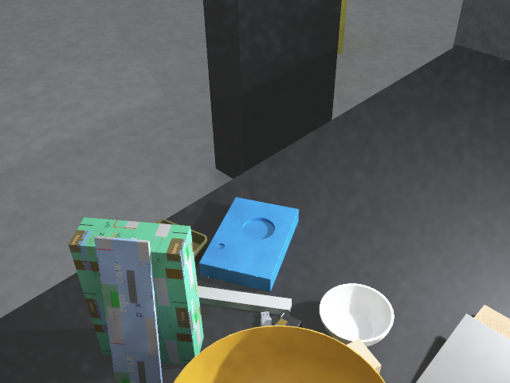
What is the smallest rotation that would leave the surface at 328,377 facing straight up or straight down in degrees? 62
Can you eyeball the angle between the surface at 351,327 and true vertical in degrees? 90
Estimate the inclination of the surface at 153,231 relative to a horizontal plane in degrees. 0
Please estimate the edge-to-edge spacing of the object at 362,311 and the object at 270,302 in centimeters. 4.8
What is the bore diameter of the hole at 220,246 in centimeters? 1.3
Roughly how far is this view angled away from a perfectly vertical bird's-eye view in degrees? 52
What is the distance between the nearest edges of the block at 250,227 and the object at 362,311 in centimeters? 8.7
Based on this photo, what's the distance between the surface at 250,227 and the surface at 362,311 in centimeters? 23.7
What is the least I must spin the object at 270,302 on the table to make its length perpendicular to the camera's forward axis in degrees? 11
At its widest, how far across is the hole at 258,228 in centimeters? 5.5
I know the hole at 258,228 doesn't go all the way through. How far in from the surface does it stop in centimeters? 0.7
